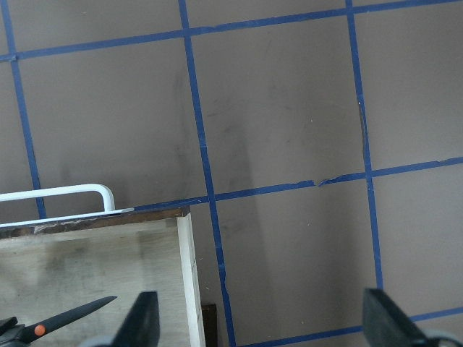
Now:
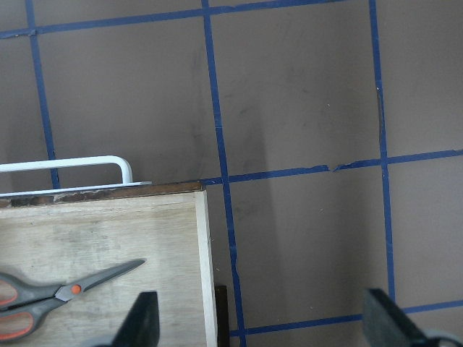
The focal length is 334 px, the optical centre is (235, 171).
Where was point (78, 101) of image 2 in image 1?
[61, 125]
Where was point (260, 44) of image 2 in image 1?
[242, 63]
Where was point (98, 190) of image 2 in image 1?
[78, 220]
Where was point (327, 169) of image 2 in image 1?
[312, 184]
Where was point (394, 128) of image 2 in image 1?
[377, 141]
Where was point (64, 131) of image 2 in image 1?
[48, 155]
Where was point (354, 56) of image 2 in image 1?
[334, 72]
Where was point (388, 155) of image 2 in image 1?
[373, 168]
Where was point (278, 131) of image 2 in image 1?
[263, 148]
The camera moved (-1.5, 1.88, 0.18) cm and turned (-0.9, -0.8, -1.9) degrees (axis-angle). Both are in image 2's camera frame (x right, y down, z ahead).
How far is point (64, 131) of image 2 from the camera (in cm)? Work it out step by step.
Same point in image 1: (48, 155)
Lens distortion: small
Without the rotation = (48, 155) rotated by (0.9, 0.8, 1.9) degrees = (55, 144)
Shift in y = 144 - 131 = 13 px
Pixels from centre = 144 - 171 = -27 px
Depth = (focal length * move down - pixels from centre * move ahead) / shift = (334 * 1.88 - (-27) * 0.18) / 13 = (627.92 - (-4.86)) / 13 = 632.78 / 13 = 48.7 cm
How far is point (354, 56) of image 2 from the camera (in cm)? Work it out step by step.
Same point in image 1: (334, 72)
Lens distortion: small
Without the rotation = (334, 72) rotated by (0.9, 0.8, 1.9) degrees = (343, 69)
Shift in y = 69 - 56 = 13 px
Pixels from centre = 69 - 171 = -102 px
Depth = (focal length * move down - pixels from centre * move ahead) / shift = (334 * 1.88 - (-102) * 0.18) / 13 = (627.92 - (-18.36)) / 13 = 646.28 / 13 = 49.7 cm
